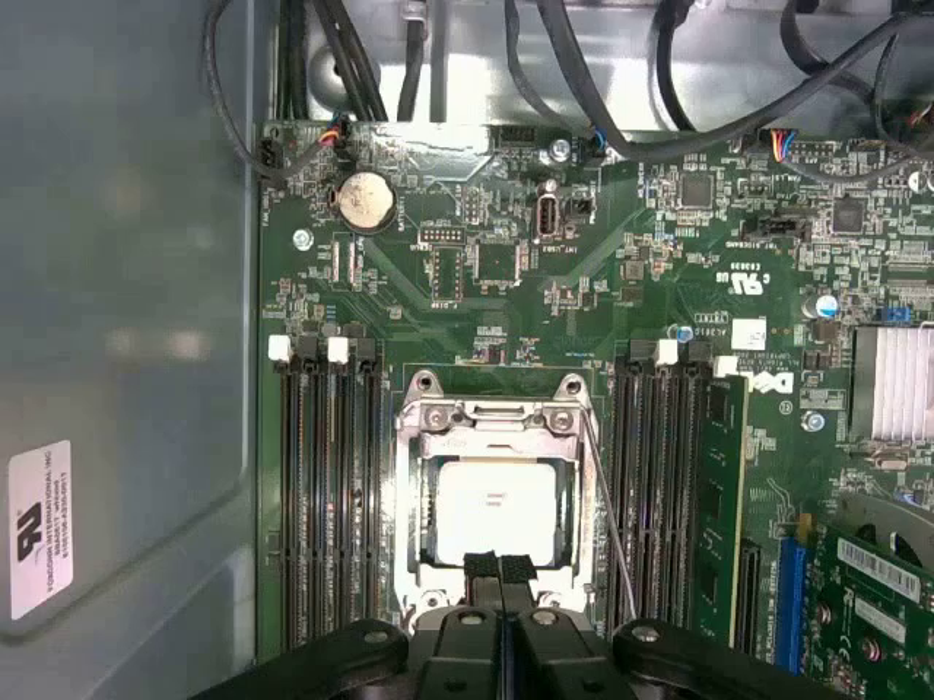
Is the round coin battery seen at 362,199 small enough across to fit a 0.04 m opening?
yes
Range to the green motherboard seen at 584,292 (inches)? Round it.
9 in
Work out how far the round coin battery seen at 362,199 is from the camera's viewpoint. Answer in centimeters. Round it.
21 cm
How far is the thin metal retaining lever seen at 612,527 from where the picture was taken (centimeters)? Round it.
22 cm
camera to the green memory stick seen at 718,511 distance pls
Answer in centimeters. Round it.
20 cm
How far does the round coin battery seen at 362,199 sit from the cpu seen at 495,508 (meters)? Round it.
0.12 m
